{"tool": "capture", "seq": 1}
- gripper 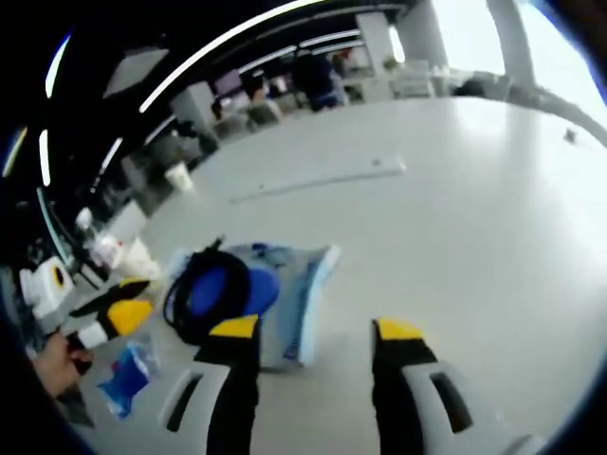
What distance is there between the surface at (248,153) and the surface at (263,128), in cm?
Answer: roughly 187.1cm
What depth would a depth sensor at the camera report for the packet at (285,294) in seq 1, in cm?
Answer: 16.4cm from the camera.
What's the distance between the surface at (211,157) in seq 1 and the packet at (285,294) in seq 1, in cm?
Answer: They're about 87.5cm apart.
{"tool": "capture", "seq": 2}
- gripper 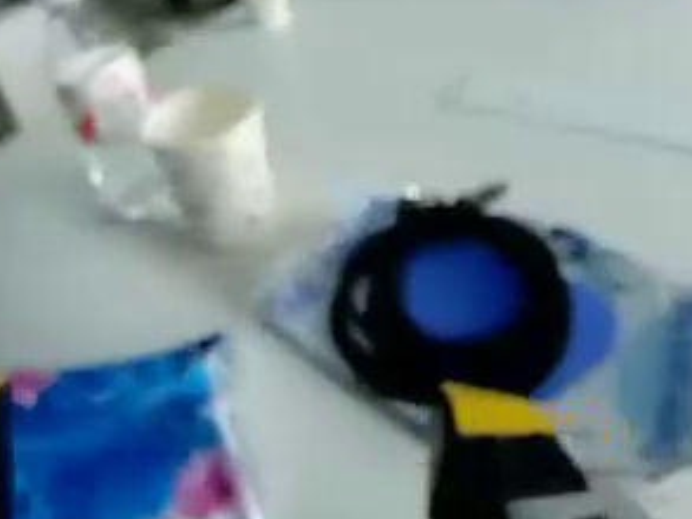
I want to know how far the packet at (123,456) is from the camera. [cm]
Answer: About 17.4cm from the camera.
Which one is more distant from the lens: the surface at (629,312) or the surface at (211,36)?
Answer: The farther one is the surface at (211,36).
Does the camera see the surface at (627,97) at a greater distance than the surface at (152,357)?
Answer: Yep
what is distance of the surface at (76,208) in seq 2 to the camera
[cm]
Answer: I'd estimate 34.9cm.
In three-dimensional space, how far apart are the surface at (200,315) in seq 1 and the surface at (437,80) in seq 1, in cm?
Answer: They're about 324.9cm apart.
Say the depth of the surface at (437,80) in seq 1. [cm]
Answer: It's about 175.9cm away.
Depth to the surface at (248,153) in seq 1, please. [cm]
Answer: That's 58.1cm.
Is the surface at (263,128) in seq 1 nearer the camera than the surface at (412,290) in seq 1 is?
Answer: Nope
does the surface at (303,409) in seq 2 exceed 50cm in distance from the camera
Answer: Nope
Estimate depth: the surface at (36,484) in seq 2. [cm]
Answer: Depth: 17.0cm.
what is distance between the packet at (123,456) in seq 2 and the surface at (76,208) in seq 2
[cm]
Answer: About 24.5cm.
